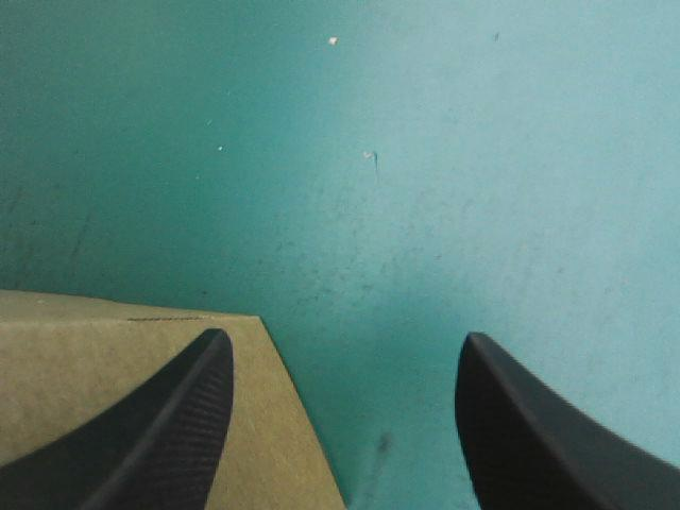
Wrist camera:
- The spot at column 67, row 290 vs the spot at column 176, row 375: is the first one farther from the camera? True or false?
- True
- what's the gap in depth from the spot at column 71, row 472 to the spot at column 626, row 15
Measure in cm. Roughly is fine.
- 20 centimetres
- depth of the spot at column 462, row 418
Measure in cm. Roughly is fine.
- 12 centimetres
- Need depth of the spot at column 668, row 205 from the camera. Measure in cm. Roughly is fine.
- 25 centimetres
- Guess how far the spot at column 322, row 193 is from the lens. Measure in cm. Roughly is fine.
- 28 centimetres
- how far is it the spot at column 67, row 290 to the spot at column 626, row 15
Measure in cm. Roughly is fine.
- 33 centimetres
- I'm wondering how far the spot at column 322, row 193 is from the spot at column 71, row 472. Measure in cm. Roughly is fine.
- 22 centimetres
